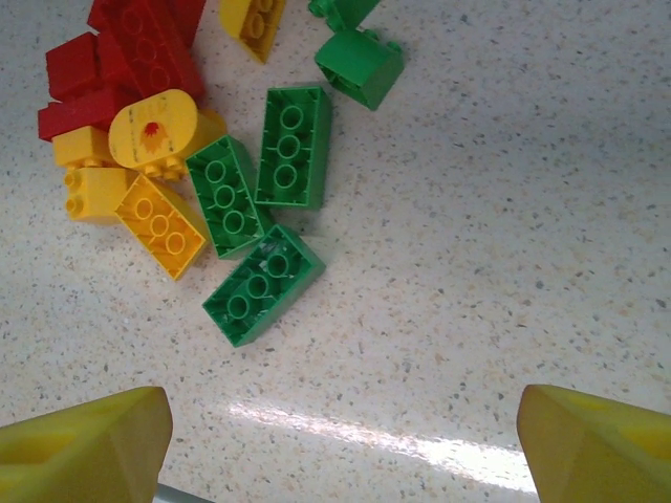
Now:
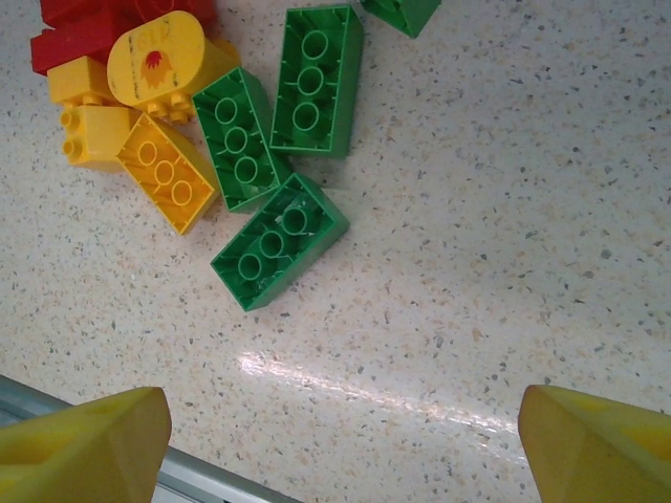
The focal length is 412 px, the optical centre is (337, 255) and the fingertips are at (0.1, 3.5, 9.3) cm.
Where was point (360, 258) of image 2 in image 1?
[335, 296]
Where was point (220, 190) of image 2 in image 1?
[211, 239]
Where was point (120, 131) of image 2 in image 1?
[118, 189]
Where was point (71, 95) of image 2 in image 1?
[74, 159]
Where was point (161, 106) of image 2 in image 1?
[157, 167]
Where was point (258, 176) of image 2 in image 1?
[244, 227]
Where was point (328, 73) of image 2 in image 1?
[303, 140]
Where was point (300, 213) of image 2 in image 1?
[282, 258]
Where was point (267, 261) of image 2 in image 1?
[254, 301]
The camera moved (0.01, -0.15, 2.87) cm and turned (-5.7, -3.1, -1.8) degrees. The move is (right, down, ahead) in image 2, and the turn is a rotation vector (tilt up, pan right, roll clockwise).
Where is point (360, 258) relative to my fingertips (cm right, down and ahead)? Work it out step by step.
Match in image 1: (335, 296)
Lens distortion: small
With the camera's turn undone = (335, 296) rotated by (5.7, 3.1, 1.8) degrees = (357, 255)
Shift in x = 357 - 360 = -3 px, too small to triangulate
Estimated depth ≈ 20.0 cm
Right of the camera = (x - centre x) · depth / focal length = (360 - 337) · 20.0 / 412 = 1.1 cm
Down from the camera = (y - centre y) · depth / focal length = (258 - 255) · 20.0 / 412 = 0.1 cm
From the fingertips = (right, down, depth) - fingertips = (1.1, 0.1, 20.0) - (0.1, 3.5, 9.3) = (1.0, -3.4, 10.7) cm
Between the fingers? no
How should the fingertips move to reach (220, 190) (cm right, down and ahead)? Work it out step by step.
Match in image 1: (211, 239)
Lens distortion: small
With the camera's turn undone = (211, 239) rotated by (5.7, 3.1, 1.8) degrees = (235, 195)
Shift in x = 235 - 220 = 15 px
Pixels from centre = 235 - 337 = -102 px
Depth = (focal length · move right - pixels from centre · move ahead) / shift = (412 · 0.01 - (-102) · 2.87) / 15 = (4.12 - (-292.74)) / 15 = 296.86 / 15 = 19.8 cm
Right of the camera = (x - centre x) · depth / focal length = (220 - 337) · 19.8 / 412 = -5.6 cm
Down from the camera = (y - centre y) · depth / focal length = (190 - 255) · 19.8 / 412 = -3.1 cm
From the fingertips = (right, down, depth) - fingertips = (-5.6, -3.1, 19.8) - (0.1, 3.5, 9.3) = (-5.7, -6.6, 10.5) cm
Between the fingers? no
